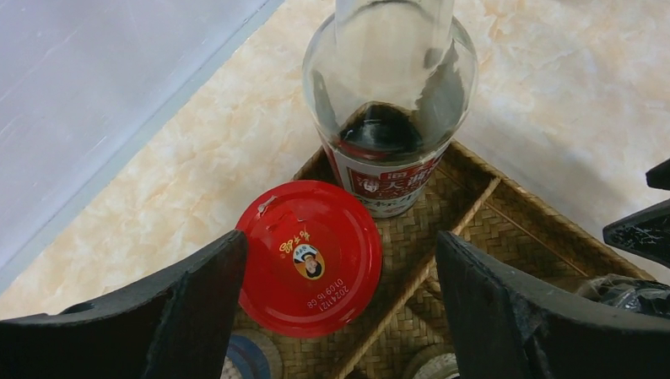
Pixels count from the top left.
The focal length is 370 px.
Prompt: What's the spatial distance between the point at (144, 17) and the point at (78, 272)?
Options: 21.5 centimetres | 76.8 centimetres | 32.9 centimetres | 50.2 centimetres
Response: 21.5 centimetres

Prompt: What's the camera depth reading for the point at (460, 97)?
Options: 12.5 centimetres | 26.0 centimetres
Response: 12.5 centimetres

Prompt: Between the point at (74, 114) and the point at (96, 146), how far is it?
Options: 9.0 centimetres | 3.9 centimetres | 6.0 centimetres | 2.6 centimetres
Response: 3.9 centimetres

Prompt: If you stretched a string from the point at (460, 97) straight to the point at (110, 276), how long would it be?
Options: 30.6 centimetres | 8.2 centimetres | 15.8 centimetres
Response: 30.6 centimetres

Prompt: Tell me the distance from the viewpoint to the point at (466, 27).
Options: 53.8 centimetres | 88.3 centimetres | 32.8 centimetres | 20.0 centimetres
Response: 32.8 centimetres

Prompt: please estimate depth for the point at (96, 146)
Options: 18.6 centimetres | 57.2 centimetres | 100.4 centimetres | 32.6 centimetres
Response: 32.6 centimetres

